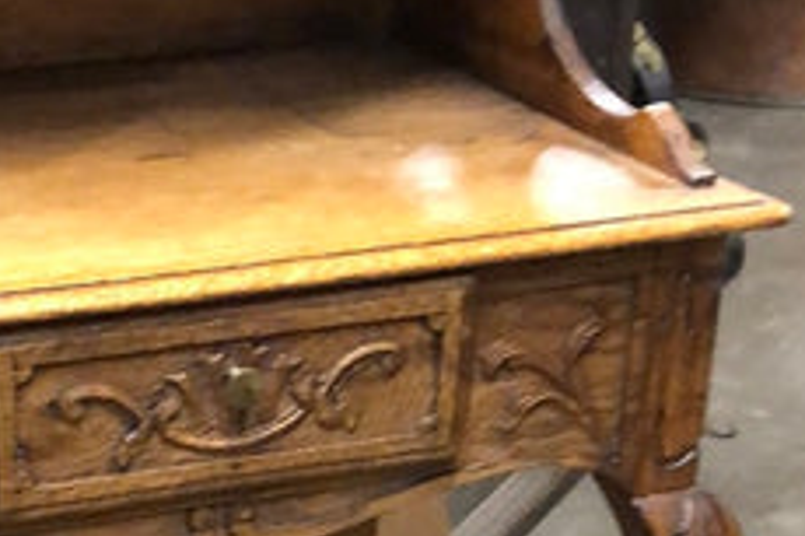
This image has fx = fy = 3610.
the drawer carved medallion end-to-end length: 0.17 m.
